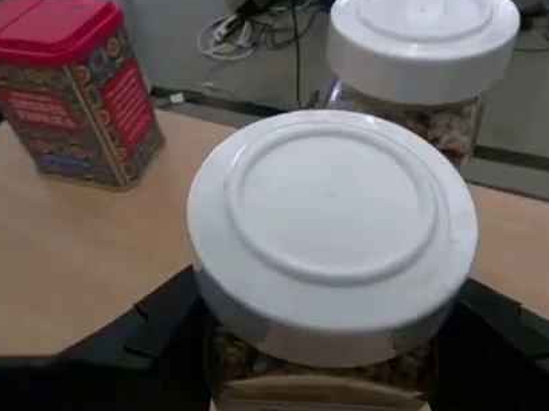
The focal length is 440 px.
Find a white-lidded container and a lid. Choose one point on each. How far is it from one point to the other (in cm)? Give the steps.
White-lidded container: at (334, 226), depth ~ 6.7 cm
Lid: at (423, 26), depth ~ 10.2 cm
Gap across the image ~ 5.2 cm
Depth gap = 10.2 - 6.7 = 3.5 cm
Total distance = sqrt(gap across the image**2 + depth gap**2) = sqrt(5.2**2 + 3.5**2) = 6.3 cm
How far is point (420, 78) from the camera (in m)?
0.10
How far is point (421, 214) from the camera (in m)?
0.07
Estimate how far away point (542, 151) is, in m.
1.52
